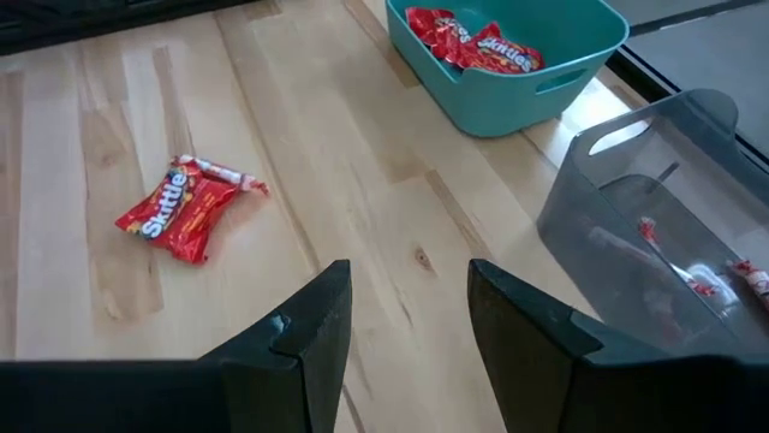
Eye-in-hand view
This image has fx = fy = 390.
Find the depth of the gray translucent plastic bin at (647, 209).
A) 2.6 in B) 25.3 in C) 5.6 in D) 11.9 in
D
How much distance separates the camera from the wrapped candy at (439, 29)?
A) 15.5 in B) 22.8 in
A
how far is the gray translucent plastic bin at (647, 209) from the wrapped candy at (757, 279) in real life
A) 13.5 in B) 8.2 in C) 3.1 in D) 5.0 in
C
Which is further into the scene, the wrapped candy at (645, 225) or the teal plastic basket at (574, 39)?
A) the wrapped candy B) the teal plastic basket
B
